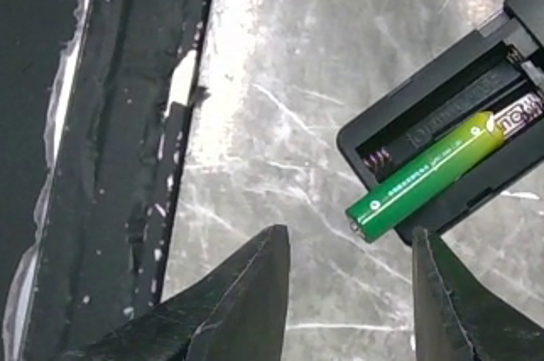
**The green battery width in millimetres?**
10 mm

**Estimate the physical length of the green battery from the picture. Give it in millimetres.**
56 mm

